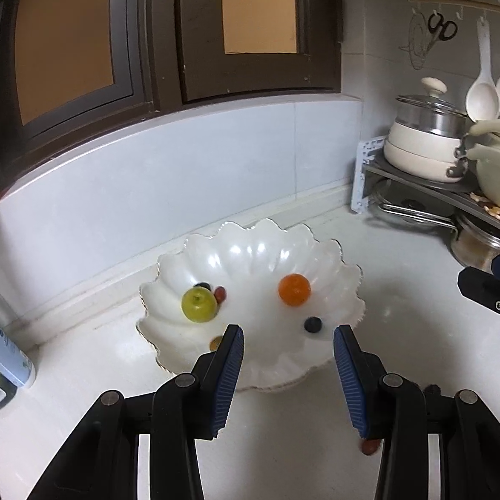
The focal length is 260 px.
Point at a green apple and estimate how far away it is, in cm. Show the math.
Position in the image: (199, 304)
Endpoints: (188, 289), (209, 320)
Size in pixels = sqrt((209 - 188)**2 + (320 - 289)**2) = 37 px
Physical size ~ 4.9 cm
Distance = focal length * physical size / size in pixels = 260 * 4.9 / 37 = 34.4 cm
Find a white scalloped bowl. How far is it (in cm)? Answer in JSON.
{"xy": [257, 252], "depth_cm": 41.9}
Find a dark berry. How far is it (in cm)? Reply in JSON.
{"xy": [313, 325], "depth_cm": 32.4}
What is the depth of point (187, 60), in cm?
29.9
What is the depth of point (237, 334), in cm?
11.2
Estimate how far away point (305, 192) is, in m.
0.527
